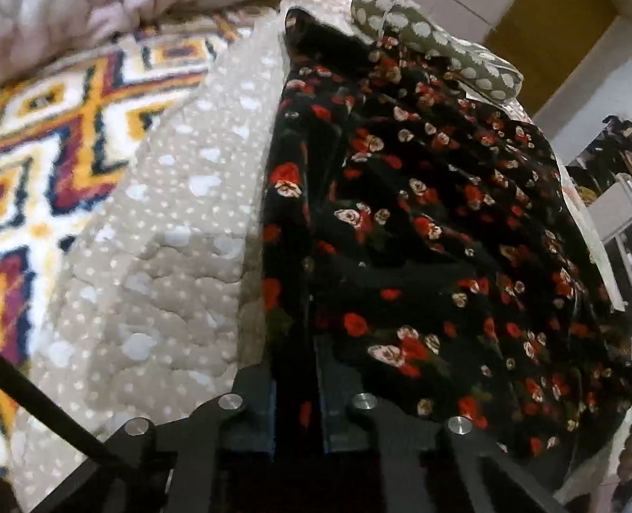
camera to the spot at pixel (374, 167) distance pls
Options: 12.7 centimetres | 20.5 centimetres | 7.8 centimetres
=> 20.5 centimetres
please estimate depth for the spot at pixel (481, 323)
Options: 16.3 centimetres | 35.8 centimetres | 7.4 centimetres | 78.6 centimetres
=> 16.3 centimetres
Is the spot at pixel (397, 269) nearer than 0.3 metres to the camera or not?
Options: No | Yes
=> Yes
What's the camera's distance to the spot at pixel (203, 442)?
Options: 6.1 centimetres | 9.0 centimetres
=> 6.1 centimetres
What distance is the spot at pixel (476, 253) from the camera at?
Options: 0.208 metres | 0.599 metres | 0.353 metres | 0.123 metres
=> 0.208 metres
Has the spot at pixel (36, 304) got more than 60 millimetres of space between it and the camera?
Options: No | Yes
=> Yes
